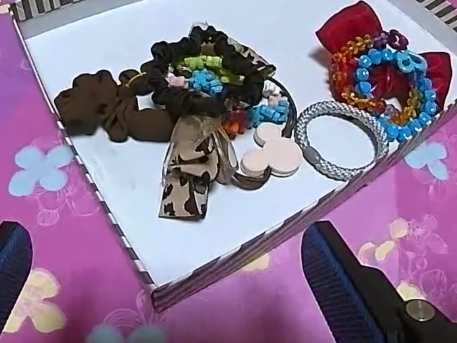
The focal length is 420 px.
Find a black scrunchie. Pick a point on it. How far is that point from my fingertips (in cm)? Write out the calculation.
Where the fingertips would meet: at (167, 224), depth ≈ 13.1 cm
Black scrunchie: at (176, 99), depth ≈ 22.2 cm
Ahead = object depth - fingertip depth = 22.2 - 13.1 = 9.1 cm
Right of the fingertips ≈ 0.5 cm
Down from the fingertips ≈ -4.4 cm
Distance = sqrt(ahead^2 + right^2 + down^2) = sqrt(9.1^2 + 0.5^2 + (-4.4)^2) = 10.1 cm
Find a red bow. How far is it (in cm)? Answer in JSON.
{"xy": [356, 20], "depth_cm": 26.6}
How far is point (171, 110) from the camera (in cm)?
22.3
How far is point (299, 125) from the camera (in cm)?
24.6
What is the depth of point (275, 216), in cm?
21.1
